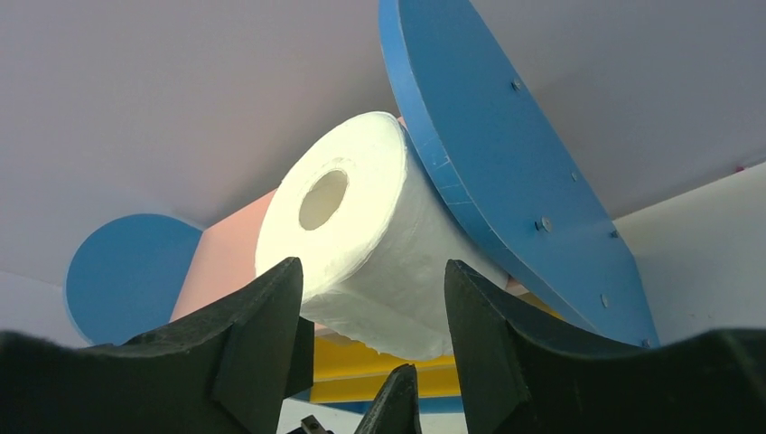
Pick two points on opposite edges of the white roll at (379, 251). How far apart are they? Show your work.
True span ≈ 8.2 cm
Edges: (311, 319), (435, 196)
Apparent span = √((435 − 311)² + (319 − 196)²) = 175 px
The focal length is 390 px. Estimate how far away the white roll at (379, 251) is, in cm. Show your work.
Distance from the camera = focal length × true span ÷ apparent span = 390 × 8.2 ÷ 175 = 18.3 cm
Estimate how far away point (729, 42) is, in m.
0.391
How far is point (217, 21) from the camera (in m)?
0.377
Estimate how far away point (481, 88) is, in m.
0.239
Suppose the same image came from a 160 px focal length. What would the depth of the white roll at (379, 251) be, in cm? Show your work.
Distance from the camera = focal length × true span ÷ apparent span = 160 × 8.2 ÷ 175 = 7.5 cm
